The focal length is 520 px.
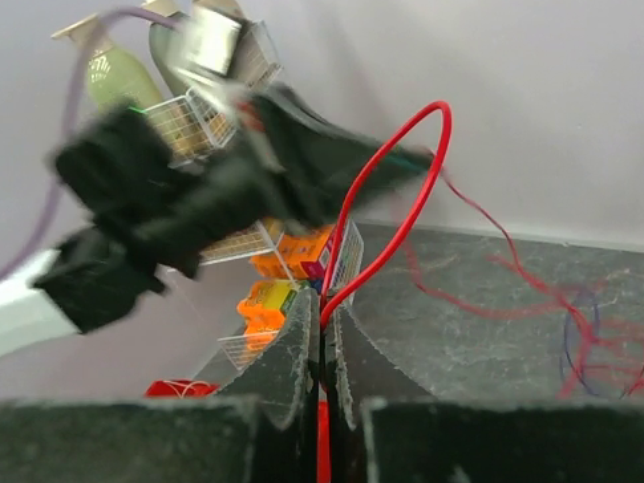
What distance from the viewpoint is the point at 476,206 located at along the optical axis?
0.946m

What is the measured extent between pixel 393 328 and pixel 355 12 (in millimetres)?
520

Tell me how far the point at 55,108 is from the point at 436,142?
61.8cm

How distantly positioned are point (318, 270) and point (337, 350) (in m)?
0.791

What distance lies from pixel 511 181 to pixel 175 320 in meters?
0.669

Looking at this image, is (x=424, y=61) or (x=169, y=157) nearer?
(x=169, y=157)

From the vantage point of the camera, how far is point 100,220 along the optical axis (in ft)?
1.177

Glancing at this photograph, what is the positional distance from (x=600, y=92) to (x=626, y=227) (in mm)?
228

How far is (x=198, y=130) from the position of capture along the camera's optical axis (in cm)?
66.4

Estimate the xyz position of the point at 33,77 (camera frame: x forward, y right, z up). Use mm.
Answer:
(767, -426, 243)

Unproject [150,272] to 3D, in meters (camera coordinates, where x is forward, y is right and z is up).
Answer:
(0.375, -0.123, -0.022)

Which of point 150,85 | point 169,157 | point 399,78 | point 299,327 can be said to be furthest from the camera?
point 399,78

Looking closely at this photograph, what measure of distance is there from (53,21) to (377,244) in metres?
0.674

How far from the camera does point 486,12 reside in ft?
2.322

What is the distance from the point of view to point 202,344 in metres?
1.057

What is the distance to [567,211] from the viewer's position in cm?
83.2

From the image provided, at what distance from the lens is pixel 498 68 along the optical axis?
0.750m

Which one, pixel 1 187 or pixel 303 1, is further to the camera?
pixel 303 1

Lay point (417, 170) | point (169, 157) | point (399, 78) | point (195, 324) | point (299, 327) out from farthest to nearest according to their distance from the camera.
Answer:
point (195, 324) > point (399, 78) > point (169, 157) > point (417, 170) > point (299, 327)

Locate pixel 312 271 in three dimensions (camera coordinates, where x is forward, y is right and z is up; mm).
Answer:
(887, -15, -51)

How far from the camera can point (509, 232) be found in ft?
3.025

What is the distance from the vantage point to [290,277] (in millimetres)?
885

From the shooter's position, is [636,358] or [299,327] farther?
[636,358]
